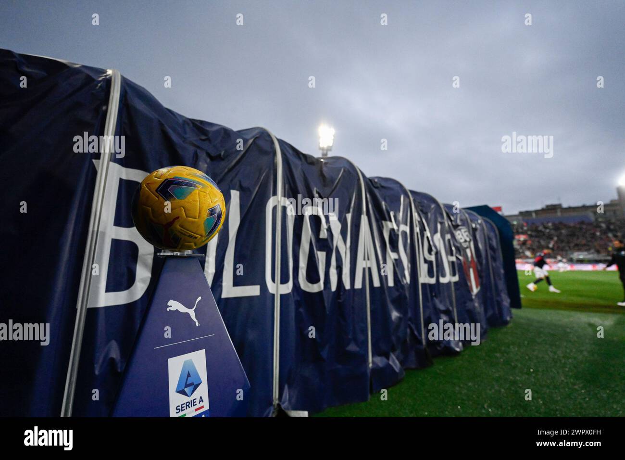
Measured from the camera, the soccer ball @ (178, 208) is 76.4 cm away.
The real width of the soccer ball @ (178, 208) is roughly 22.0 cm.
